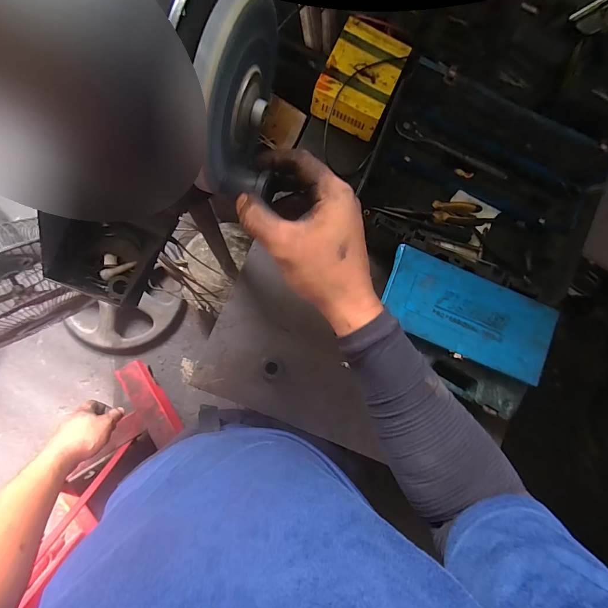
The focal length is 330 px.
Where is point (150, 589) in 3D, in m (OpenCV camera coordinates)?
(-0.091, 0.169, 0.194)

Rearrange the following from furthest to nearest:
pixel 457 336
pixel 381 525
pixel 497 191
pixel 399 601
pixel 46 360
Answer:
pixel 46 360, pixel 497 191, pixel 457 336, pixel 381 525, pixel 399 601

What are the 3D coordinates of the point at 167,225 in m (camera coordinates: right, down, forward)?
(-0.156, -0.089, 0.386)

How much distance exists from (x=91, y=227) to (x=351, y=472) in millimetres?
604

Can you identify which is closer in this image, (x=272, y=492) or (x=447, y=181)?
(x=272, y=492)

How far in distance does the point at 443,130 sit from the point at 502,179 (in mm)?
159

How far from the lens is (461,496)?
287mm

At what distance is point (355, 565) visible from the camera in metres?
0.215

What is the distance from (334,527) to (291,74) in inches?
48.96

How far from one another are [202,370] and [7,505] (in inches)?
12.19

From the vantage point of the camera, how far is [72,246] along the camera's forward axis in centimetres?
42.7

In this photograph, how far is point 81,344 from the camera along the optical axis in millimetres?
1339

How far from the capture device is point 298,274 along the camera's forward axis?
0.270 m

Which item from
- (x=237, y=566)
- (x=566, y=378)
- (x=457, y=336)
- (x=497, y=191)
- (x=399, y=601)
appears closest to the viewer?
(x=399, y=601)

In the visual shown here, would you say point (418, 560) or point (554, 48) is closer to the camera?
point (418, 560)

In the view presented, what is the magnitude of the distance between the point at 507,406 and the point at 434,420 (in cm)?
43.3

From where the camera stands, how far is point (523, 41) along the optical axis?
0.663m

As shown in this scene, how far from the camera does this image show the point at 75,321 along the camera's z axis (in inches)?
52.62

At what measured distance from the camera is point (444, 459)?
28.7 centimetres

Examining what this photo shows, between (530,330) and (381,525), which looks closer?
(381,525)

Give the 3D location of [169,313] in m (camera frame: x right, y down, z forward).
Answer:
(-0.549, 0.040, 1.369)

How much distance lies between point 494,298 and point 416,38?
555 millimetres

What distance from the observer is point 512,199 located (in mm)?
699
